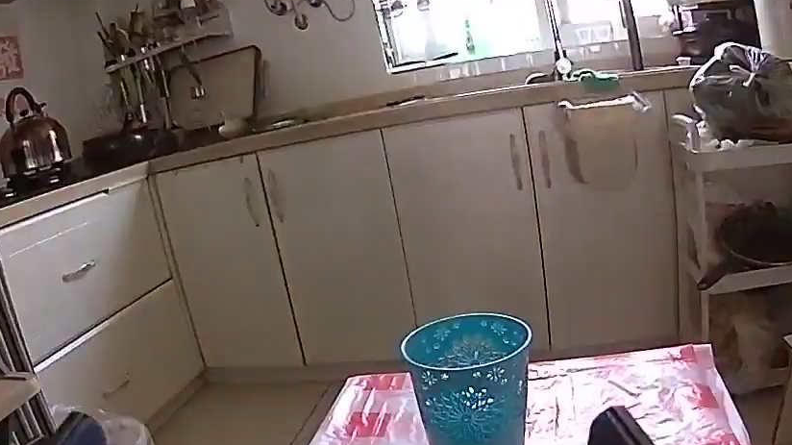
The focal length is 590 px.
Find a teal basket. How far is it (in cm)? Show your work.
Position in the image: (494, 387)
Edges: (417, 400), (526, 400)
Size in the image = 526 - 417 = 109 px
True size ≈ 11.0 cm
Depth = focal length * true size / size in the image = 590 * 11.0 / 109 = 59.5 cm
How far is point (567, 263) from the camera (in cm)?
147.7
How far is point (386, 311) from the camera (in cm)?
167.7
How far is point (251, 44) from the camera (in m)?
2.099
